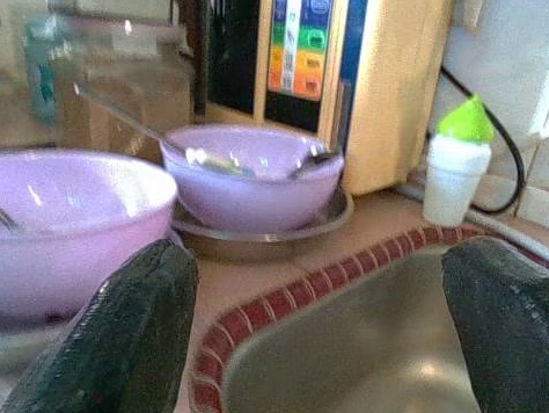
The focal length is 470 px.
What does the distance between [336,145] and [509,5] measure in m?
0.222

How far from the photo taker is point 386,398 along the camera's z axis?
1.347ft

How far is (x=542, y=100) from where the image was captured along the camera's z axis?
0.442 m

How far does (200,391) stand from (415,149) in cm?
36.8

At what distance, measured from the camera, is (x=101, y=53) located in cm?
42.3

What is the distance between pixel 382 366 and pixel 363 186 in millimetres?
166

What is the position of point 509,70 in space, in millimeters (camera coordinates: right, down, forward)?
(233, -135, 458)

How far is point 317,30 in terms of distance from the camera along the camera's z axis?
1.339ft

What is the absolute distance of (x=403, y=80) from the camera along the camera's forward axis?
421 millimetres

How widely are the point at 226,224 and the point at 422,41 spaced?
0.251m

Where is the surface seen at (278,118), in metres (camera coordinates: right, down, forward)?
(0.004, -0.085, 0.461)

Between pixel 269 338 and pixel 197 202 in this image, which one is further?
pixel 197 202

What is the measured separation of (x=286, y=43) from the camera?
17.08 inches

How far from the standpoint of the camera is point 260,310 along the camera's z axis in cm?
28.7

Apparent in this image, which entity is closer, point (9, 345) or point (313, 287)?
point (9, 345)

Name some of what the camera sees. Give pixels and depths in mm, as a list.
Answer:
- bowls (30, 215): 291 mm

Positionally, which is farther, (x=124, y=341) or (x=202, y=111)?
(x=202, y=111)

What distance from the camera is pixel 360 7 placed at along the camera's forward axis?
0.376 m
